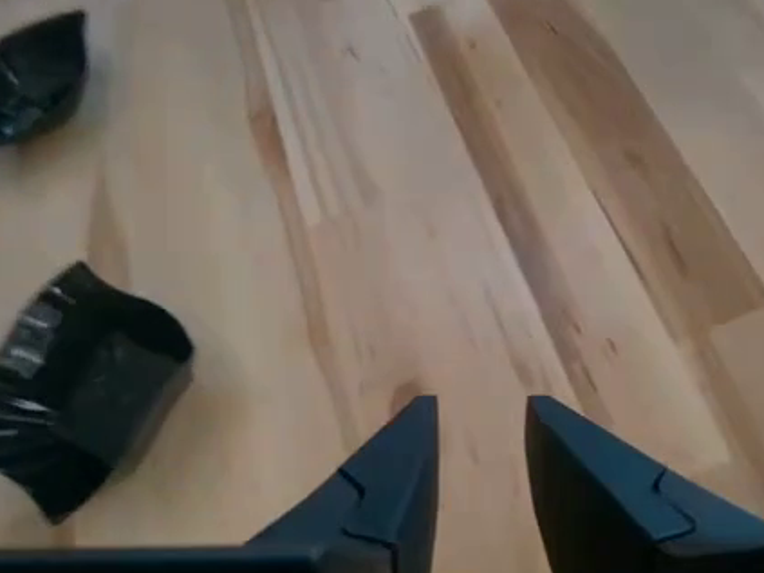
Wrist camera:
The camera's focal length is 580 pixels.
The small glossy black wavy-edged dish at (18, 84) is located 0.386 m from the end effector's fingertips.
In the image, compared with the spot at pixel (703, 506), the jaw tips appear higher.
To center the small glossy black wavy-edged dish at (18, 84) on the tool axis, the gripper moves 0.260 m left and 0.065 m up.
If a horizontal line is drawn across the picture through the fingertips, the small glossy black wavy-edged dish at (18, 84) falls above it.
